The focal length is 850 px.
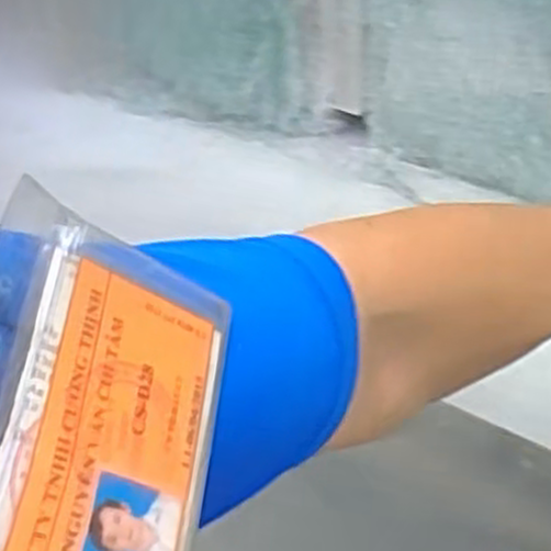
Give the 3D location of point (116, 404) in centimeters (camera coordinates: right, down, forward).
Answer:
(-4.2, 3.4, 22.9)

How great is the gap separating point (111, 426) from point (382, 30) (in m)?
2.129

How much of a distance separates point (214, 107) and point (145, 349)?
8.341ft

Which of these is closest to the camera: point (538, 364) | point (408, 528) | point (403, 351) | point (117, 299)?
point (117, 299)

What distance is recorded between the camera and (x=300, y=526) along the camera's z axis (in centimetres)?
108.6

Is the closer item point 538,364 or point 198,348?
point 198,348

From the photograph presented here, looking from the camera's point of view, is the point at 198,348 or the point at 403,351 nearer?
the point at 198,348

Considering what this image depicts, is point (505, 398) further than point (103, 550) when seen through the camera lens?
Yes

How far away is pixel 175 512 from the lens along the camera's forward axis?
0.236m

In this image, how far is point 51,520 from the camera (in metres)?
0.208

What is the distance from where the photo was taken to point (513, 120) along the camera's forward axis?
2.089 metres

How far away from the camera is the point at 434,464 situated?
118.6cm

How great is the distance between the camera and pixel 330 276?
1.029 ft

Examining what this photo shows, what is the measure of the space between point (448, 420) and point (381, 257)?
0.964 m

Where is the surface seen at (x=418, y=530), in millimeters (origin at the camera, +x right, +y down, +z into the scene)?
(174, 310, 1096)

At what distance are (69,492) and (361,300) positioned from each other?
0.144 meters

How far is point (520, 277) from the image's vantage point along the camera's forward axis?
1.216ft

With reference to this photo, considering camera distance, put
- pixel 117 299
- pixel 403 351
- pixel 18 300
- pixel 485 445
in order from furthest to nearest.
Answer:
pixel 485 445, pixel 403 351, pixel 117 299, pixel 18 300

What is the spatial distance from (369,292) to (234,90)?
236.6 cm

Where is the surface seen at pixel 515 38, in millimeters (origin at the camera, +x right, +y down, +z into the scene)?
(559, -553, 1966)

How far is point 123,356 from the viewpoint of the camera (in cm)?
23.6

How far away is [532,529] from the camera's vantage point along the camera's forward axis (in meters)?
1.098

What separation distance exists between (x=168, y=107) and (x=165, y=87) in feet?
0.269
